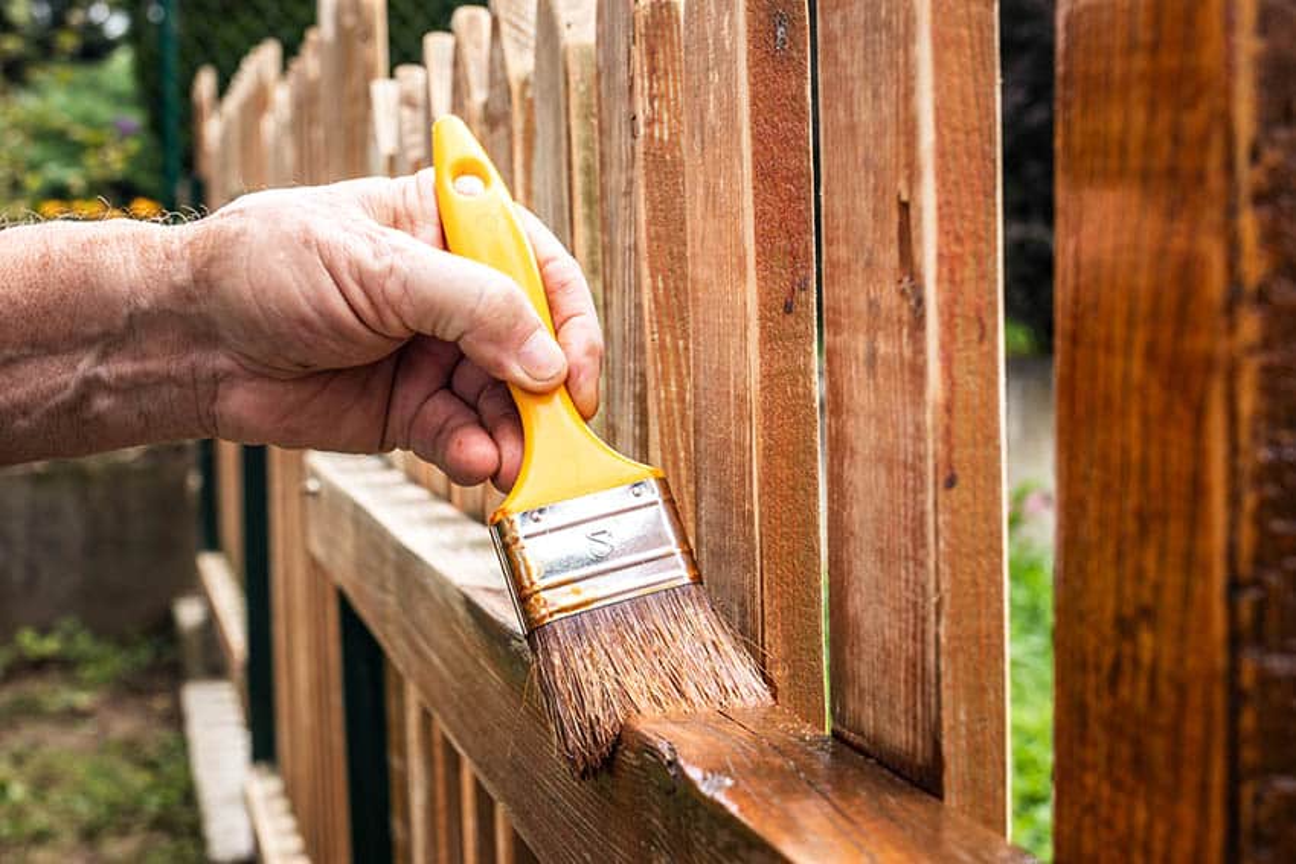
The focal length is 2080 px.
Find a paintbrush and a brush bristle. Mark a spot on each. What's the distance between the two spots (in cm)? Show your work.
Paintbrush: pixel (589, 528), depth ≈ 58.5 cm
Brush bristle: pixel (638, 668), depth ≈ 57.5 cm
Offset in the image plane ≈ 4.1 cm
Depth offset = 58.5 - 57.5 = 1.0 cm
Distance = sqrt(offset in the image plane^2 + depth offset^2) = sqrt(4.1^2 + 1.0^2) = 4.2 cm
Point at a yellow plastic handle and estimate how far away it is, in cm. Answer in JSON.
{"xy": [514, 256], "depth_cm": 64.1}
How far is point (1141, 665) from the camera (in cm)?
42.7
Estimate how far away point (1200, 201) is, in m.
0.409
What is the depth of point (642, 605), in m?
0.579
